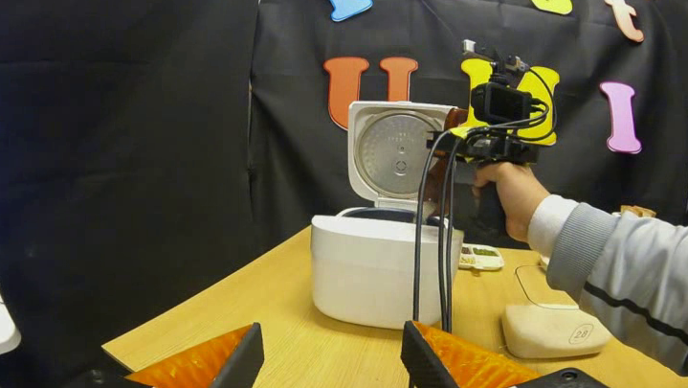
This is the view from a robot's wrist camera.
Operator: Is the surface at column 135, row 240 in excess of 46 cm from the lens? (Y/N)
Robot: Y.
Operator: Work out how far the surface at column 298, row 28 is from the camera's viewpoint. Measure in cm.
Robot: Around 91.7 cm.
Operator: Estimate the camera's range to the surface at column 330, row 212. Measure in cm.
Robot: Around 101.1 cm.
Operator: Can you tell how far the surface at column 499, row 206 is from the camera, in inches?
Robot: Around 12.8 in.
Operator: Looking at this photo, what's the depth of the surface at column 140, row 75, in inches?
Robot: Around 23.9 in.
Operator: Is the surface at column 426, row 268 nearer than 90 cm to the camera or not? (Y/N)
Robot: Y.
